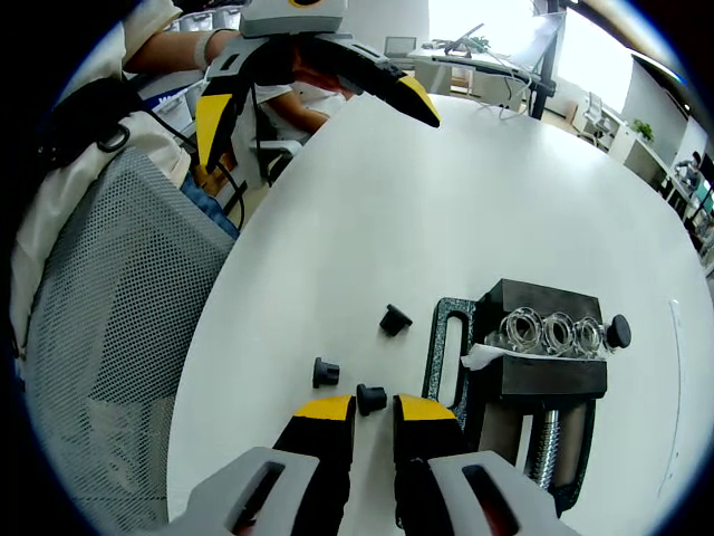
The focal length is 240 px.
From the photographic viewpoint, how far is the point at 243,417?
0.123 m

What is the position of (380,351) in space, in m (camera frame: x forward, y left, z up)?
(0.142, -0.008, -0.042)

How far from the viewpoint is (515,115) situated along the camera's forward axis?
34.6cm

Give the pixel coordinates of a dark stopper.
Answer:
(618,332)

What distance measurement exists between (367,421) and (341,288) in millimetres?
90

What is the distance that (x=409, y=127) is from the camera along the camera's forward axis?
0.289m

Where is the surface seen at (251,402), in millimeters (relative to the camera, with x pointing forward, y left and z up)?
(128, 78, -79)

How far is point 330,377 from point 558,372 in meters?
0.123

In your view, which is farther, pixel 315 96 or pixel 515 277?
pixel 315 96

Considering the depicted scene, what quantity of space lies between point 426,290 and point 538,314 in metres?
0.079

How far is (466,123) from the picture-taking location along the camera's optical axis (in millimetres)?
301

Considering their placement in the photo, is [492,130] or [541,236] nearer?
[541,236]

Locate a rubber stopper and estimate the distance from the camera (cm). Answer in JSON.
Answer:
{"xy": [370, 398], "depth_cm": 11.7}

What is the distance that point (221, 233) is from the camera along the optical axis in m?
0.199

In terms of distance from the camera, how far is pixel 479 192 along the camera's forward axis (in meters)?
0.208

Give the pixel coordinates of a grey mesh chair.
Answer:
(99, 336)

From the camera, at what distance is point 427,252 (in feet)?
0.573

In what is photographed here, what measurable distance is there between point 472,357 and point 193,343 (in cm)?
20.1

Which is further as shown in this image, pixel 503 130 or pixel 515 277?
pixel 503 130

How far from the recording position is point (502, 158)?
0.244 m

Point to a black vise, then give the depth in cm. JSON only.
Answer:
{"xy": [523, 381], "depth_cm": 8.4}
